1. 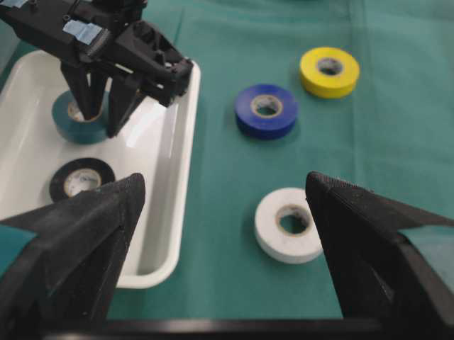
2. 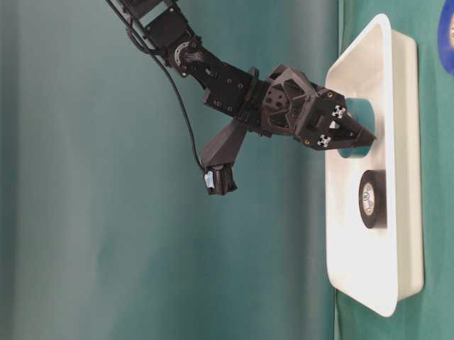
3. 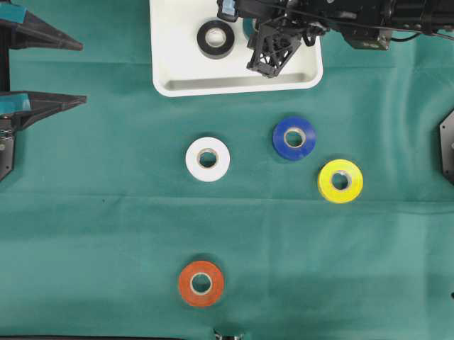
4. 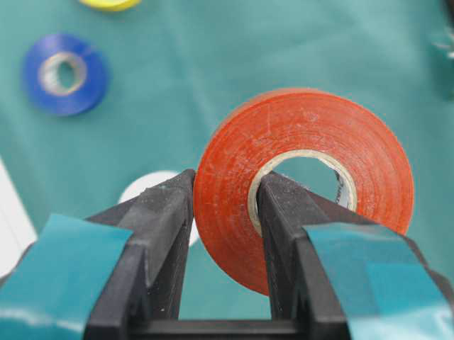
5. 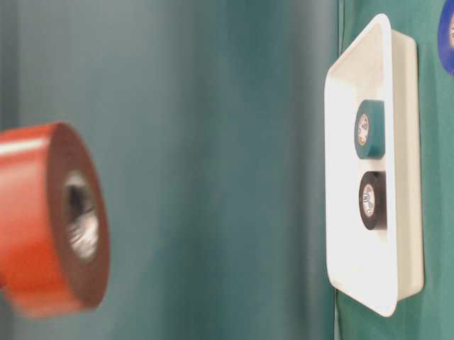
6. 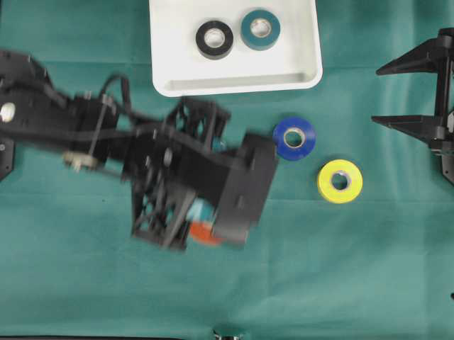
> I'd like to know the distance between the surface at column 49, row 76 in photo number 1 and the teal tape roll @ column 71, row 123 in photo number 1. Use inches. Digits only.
5.0
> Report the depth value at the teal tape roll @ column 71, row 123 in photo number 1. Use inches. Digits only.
19.0
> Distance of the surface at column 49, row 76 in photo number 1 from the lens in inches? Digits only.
22.6
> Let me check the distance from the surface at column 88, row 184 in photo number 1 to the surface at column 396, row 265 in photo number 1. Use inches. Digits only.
17.2
